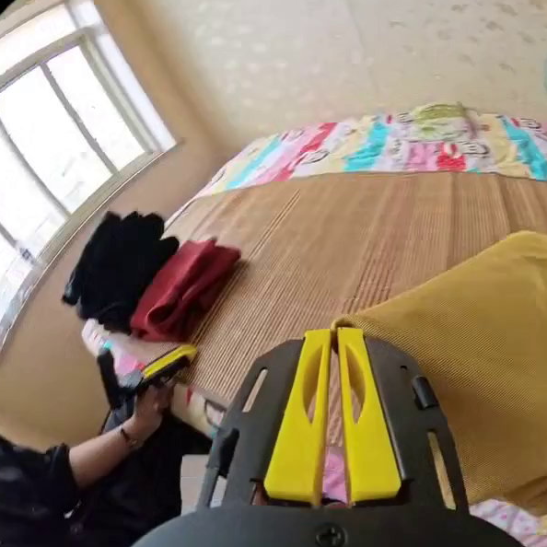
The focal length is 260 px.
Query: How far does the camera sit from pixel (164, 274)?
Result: Roughly 745 millimeters from the viewpoint.
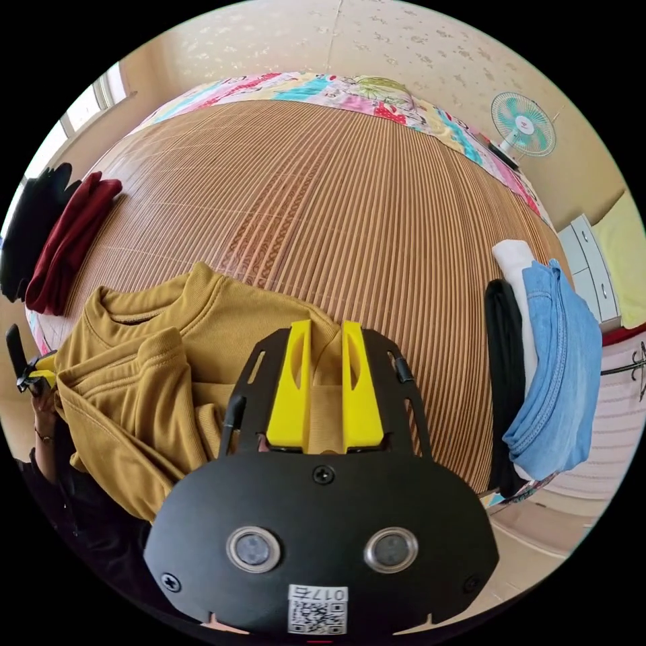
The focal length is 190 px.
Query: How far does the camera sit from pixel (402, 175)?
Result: Roughly 247 millimeters from the viewpoint.
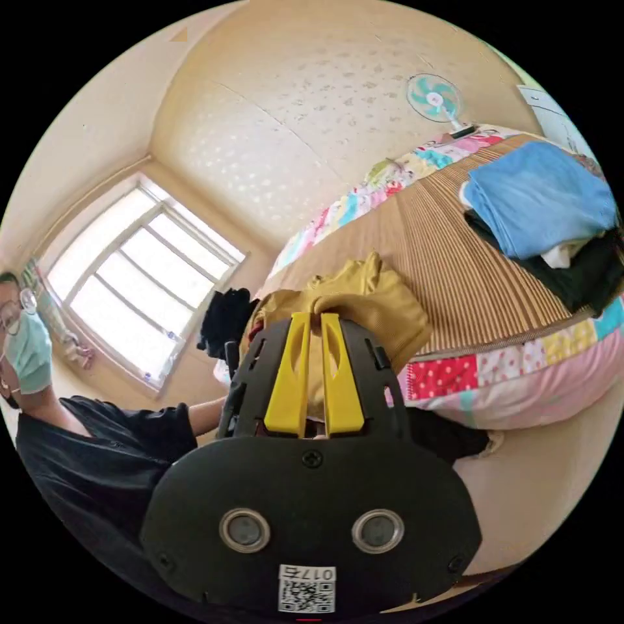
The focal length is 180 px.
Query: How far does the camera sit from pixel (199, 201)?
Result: Roughly 1733 millimeters from the viewpoint.
